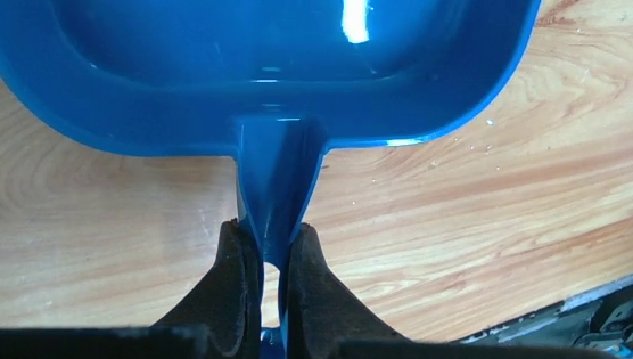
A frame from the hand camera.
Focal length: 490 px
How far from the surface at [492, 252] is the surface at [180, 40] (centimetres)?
~20.0 centimetres

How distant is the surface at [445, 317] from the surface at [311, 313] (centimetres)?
~22.0 centimetres

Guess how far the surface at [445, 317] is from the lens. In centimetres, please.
~28.3 centimetres

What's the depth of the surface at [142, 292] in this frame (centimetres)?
~16.8 centimetres

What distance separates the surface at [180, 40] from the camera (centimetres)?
~12.1 centimetres

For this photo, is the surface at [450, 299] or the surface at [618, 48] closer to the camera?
the surface at [618, 48]

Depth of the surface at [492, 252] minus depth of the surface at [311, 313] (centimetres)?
~17.8 centimetres

